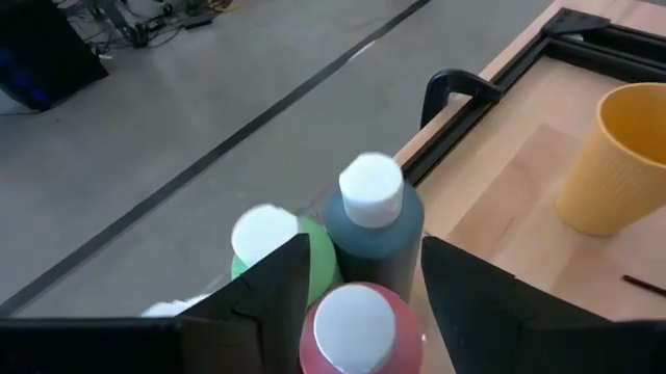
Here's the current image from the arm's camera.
Compute the distance along the gripper's forward axis from the finger tips to the blue bottle. Measure in cm.
=> 3.6
how much left or right till im lined up with the blue bottle
Measure in cm. Count right as positive.
=> 0.6
